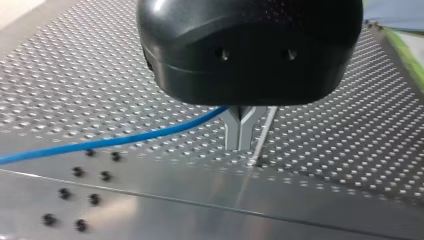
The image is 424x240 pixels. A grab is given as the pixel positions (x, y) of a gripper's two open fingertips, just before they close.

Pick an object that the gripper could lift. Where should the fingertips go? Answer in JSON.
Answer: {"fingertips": [[117, 156], [118, 134]]}

